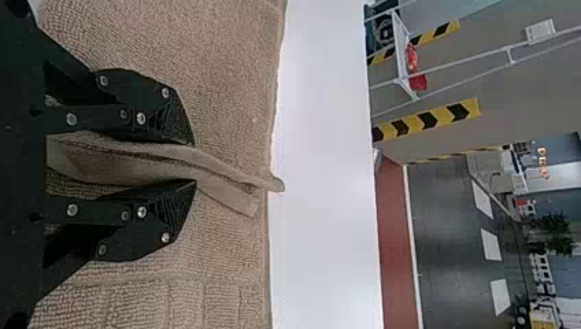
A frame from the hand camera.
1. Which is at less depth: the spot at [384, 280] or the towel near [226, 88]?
Of the spot at [384, 280] and the towel near [226, 88], the one in front from the camera's view is the towel near [226, 88].
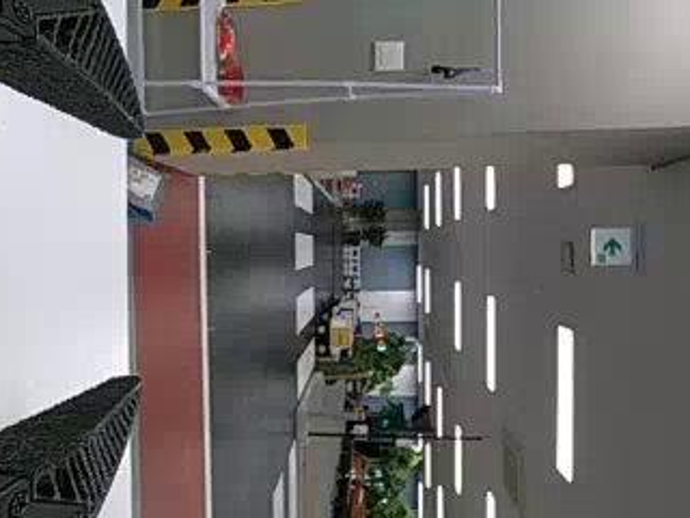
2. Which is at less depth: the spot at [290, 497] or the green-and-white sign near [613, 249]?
Of the spot at [290, 497] and the green-and-white sign near [613, 249], the one in front from the camera's view is the green-and-white sign near [613, 249].
